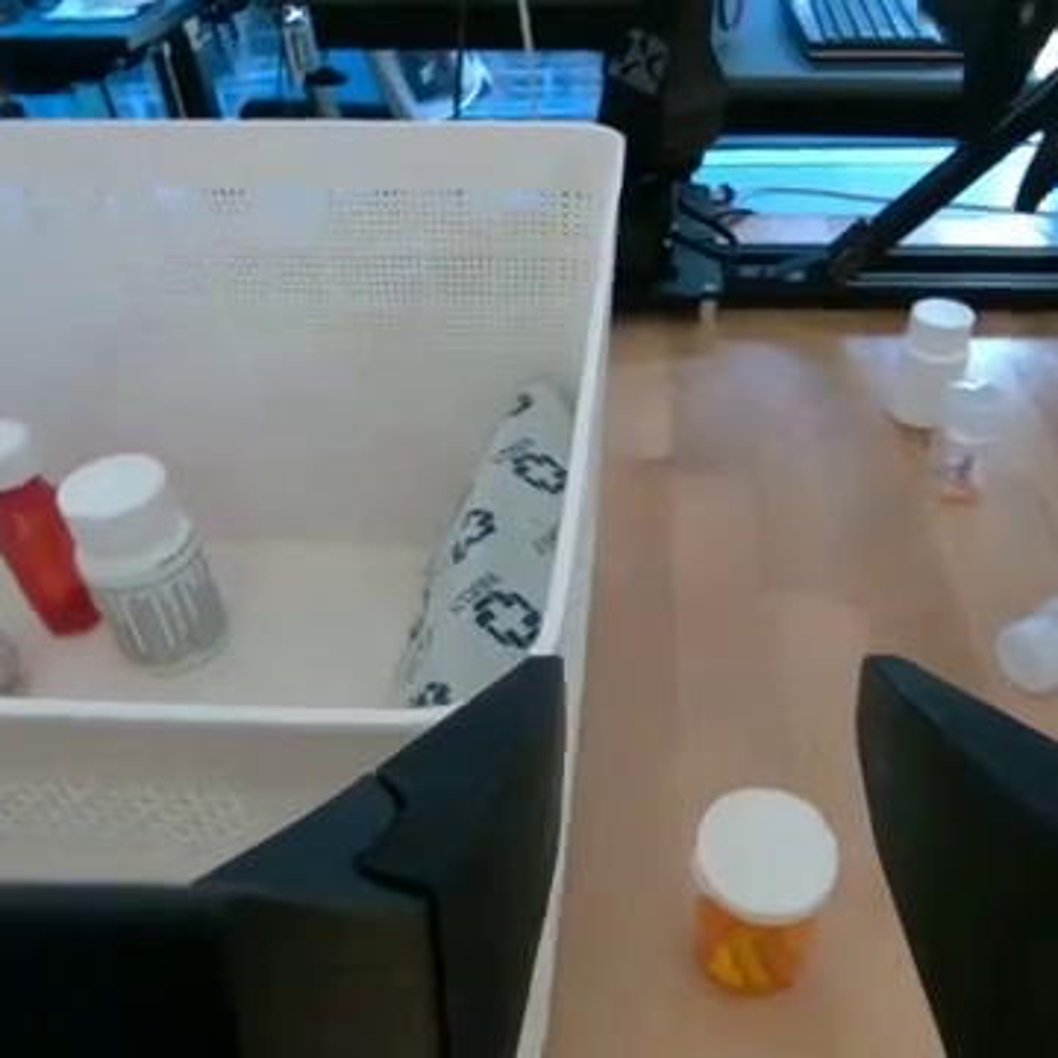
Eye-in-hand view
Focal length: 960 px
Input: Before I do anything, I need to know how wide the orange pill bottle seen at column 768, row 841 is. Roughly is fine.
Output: Approximately 4 cm
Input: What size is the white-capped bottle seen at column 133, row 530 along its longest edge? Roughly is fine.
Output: Approximately 10 cm
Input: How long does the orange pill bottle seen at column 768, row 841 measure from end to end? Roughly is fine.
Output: Approximately 7 cm
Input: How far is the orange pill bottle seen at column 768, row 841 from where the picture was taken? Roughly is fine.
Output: Approximately 32 cm
